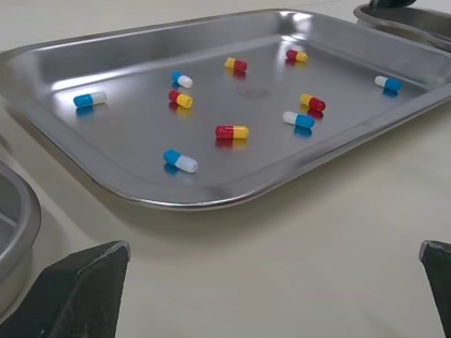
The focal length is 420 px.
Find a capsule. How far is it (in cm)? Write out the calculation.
Location: (177, 159)
Endpoints: (163, 153), (196, 168)
Span in pixels = sqrt((196 - 163)**2 + (168 - 153)**2) = 36 px
Real span ~ 1.9 cm
Distance from the camera = focal length * real span / span in pixels = 420 * 1.9 / 36 = 22.2 cm
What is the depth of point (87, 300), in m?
0.07
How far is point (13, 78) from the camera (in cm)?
24.2
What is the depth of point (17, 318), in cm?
6.4
